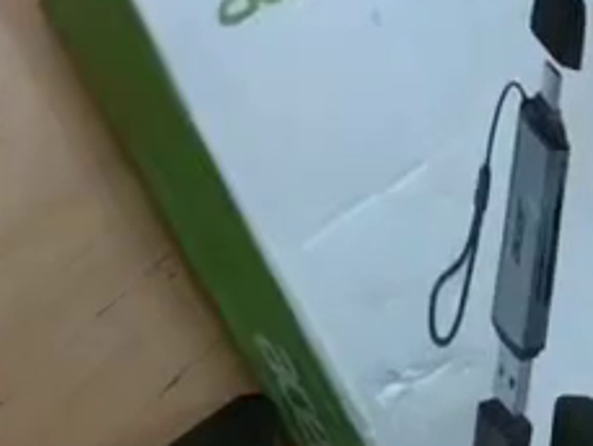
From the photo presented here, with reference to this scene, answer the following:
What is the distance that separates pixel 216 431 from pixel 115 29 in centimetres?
4.4

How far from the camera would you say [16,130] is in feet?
0.306

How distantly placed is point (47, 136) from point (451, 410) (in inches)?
2.46

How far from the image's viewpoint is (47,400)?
0.094 m

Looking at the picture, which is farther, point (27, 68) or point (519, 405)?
point (519, 405)

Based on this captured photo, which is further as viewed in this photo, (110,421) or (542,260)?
(542,260)

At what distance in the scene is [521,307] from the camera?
0.124 metres

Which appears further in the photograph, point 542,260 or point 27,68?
point 542,260

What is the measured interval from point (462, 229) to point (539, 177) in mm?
20

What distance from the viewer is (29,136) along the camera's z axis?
94 millimetres

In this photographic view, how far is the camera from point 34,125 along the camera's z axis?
0.309 ft

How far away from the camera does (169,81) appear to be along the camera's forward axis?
0.089m

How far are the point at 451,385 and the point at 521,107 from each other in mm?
43

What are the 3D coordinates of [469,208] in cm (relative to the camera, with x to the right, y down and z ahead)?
(2.4, -0.2, 11.7)

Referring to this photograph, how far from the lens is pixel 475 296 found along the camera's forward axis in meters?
0.117

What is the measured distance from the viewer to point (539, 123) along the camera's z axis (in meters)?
0.128

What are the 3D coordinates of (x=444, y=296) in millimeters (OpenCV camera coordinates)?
(20, 10, 113)

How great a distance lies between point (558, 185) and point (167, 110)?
68 mm

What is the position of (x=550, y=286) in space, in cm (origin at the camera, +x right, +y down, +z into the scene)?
(4.0, 1.0, 12.9)

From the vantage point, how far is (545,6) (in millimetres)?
130
